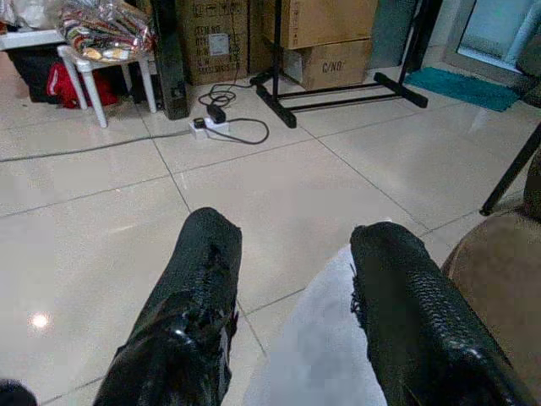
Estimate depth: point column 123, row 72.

Around 54.0 inches

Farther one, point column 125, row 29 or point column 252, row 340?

Point column 125, row 29

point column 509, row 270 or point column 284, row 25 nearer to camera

Point column 509, row 270

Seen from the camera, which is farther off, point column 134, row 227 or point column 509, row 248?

Point column 134, row 227

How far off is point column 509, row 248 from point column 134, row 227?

Around 31.8 inches

